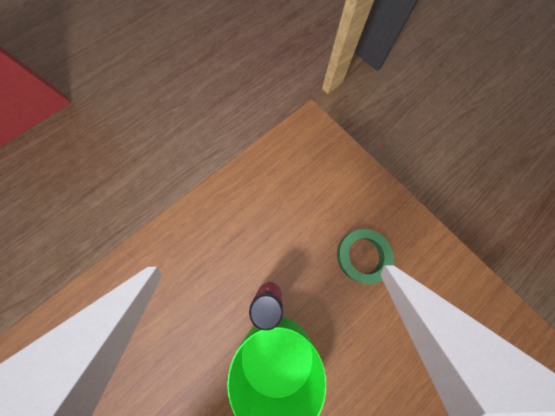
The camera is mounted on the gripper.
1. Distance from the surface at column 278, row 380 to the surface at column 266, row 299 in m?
0.219
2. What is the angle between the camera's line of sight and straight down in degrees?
13
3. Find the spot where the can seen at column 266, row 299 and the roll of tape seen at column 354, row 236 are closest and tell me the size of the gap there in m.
0.140
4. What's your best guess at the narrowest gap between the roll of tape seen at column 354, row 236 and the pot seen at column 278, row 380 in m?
0.142
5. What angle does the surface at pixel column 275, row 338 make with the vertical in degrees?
90
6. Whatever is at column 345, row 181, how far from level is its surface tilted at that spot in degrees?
0
